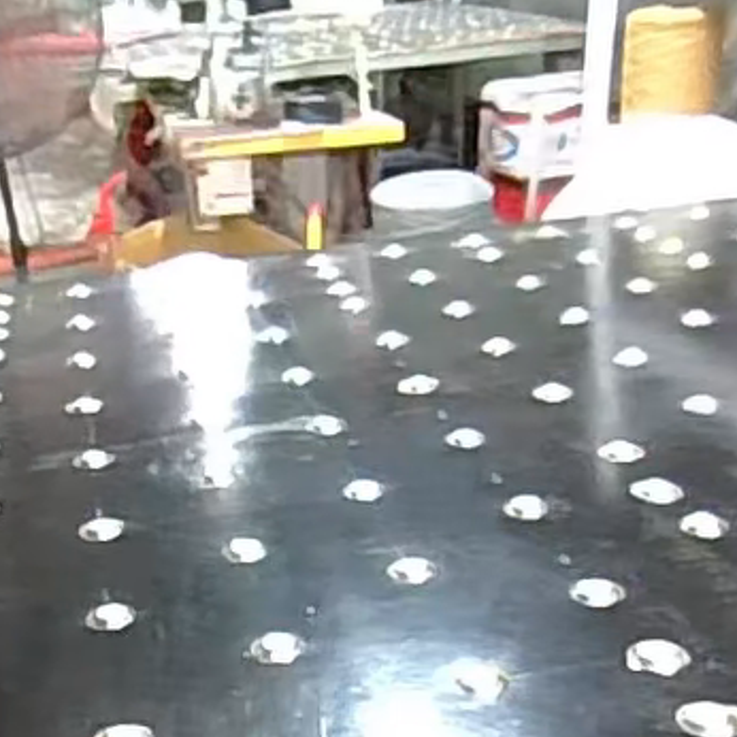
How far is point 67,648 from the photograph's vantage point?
0.727 meters

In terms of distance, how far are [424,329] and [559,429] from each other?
0.294 m

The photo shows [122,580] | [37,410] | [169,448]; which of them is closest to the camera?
[122,580]

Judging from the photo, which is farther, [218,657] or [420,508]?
[420,508]

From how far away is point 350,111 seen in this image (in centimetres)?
292.7

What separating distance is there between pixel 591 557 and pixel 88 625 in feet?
1.067

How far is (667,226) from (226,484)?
2.732ft

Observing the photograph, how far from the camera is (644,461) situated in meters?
0.933

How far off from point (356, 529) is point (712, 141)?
6.678 ft

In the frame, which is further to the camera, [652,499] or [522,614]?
[652,499]

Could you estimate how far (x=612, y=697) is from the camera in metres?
0.655

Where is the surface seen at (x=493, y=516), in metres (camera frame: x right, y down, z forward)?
(0.087, 0.104, 0.865)

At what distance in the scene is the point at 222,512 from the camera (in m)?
0.900

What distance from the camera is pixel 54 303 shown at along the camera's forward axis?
1436 millimetres

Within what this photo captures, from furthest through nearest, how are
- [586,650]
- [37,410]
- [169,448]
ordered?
[37,410] > [169,448] > [586,650]

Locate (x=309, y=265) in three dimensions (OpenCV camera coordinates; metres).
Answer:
(-0.073, -0.125, 1.518)

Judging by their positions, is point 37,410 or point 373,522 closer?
point 373,522

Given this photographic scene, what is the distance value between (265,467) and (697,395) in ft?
1.192

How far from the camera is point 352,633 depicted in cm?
72.7

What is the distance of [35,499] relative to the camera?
938 millimetres

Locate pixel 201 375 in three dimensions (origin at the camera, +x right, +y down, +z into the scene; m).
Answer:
(-0.163, 0.007, 1.181)

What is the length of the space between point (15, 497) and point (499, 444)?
1.272 feet

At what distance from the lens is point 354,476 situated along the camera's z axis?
3.090ft
